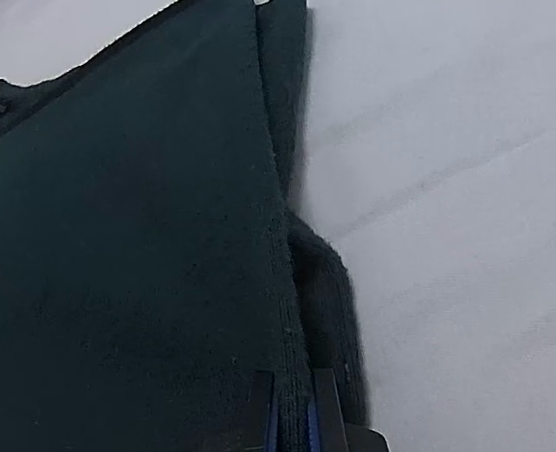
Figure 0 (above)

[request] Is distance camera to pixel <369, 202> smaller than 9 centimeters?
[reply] no
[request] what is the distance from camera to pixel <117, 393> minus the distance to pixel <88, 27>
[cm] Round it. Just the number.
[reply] -24
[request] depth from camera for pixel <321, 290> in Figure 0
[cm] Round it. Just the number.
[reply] 16
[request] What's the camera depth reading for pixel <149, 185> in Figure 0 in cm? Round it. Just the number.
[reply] 21
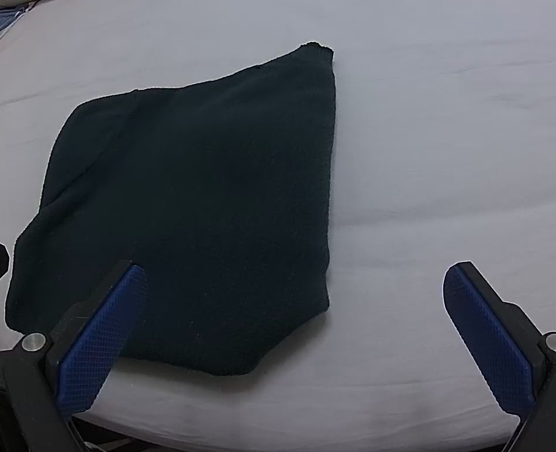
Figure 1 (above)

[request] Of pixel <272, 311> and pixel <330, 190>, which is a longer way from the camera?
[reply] pixel <330, 190>
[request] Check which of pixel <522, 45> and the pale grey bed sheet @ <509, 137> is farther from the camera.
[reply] pixel <522, 45>
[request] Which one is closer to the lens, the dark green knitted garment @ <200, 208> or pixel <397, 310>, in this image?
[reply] pixel <397, 310>
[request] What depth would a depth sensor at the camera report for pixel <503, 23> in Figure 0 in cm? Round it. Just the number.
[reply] 20
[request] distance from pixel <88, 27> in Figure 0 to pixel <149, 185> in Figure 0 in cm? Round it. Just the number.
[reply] 25
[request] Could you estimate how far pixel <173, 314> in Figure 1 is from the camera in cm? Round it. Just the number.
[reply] 22
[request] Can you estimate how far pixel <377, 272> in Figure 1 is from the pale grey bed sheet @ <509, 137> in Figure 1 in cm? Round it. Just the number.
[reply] 16
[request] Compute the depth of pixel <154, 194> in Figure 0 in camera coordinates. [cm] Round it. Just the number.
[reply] 20
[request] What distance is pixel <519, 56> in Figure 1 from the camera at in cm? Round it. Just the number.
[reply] 29
